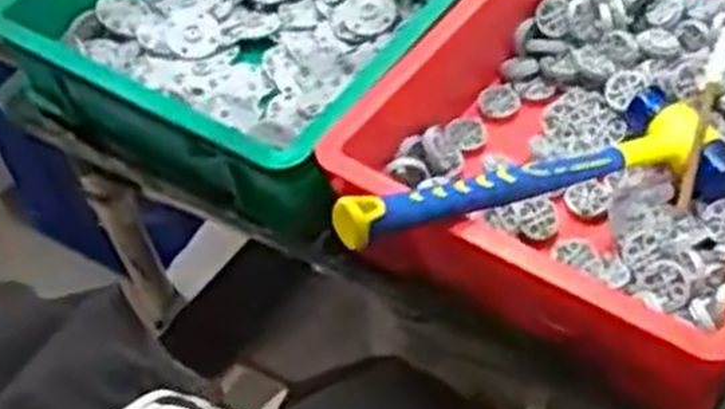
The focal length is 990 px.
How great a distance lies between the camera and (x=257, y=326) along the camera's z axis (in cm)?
97.4

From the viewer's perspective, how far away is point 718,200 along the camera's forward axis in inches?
23.95

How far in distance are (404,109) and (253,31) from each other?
0.18 m

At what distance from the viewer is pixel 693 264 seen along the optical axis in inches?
22.38

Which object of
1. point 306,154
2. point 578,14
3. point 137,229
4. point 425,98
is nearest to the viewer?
point 306,154

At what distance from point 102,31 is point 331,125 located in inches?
9.55

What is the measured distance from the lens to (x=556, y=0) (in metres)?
0.72

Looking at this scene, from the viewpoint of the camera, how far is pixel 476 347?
24.52 inches

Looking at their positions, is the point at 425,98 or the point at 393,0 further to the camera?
the point at 393,0

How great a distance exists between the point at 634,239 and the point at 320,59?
26.8 cm

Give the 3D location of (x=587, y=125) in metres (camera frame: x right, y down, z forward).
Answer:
(0.156, -0.055, 0.678)

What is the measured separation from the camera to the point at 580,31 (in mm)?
713

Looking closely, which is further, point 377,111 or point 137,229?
point 137,229

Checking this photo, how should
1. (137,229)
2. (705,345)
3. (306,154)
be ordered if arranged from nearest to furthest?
(705,345) → (306,154) → (137,229)

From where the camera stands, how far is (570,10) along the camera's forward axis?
28.29 inches

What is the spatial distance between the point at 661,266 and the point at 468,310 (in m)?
0.12

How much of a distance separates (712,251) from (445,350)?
0.18m

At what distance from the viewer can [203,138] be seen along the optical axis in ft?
2.03

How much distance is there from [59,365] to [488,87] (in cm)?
47.1

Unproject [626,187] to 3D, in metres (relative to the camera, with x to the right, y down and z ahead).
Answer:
(0.171, -0.011, 0.630)

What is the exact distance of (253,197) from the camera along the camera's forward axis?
2.204 ft

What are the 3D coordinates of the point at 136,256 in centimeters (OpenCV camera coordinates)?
(-19.6, 4.6, 89.5)
